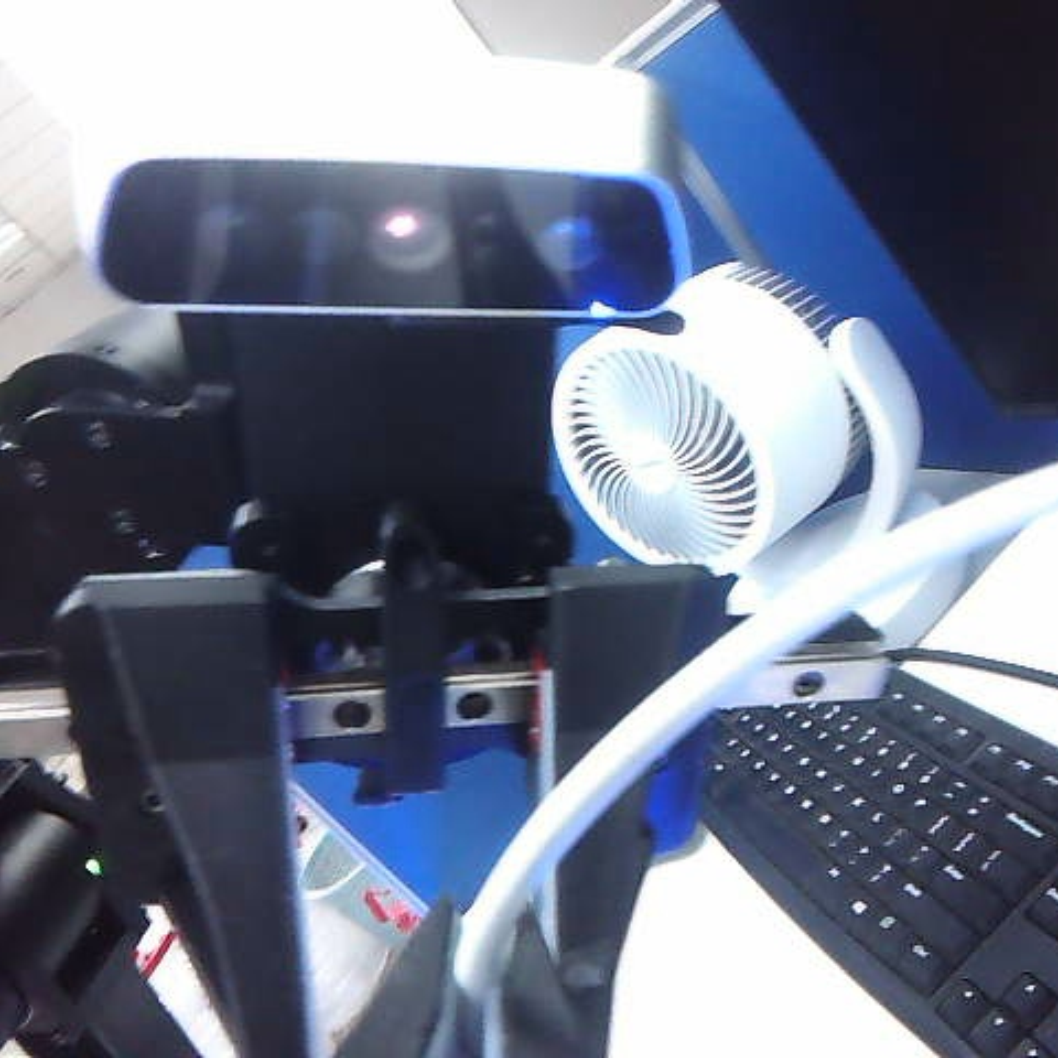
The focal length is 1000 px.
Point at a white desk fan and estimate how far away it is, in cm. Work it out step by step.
Position in the image: (702, 439)
Edges: (591, 517), (888, 349)
Span in pixels = √((888 - 591)² + (517 - 349)²) = 341 px
Physical span ≈ 24.5 cm
Depth = focal length · physical span / span in pixels = 1000 · 24.5 / 341 = 71.8 cm
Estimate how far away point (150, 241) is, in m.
0.118
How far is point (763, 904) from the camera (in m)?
0.567
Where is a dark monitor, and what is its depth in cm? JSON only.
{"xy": [1054, 159], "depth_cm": 37.8}
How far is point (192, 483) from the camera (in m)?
0.240
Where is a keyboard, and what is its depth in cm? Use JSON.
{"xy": [975, 871], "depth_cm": 47.0}
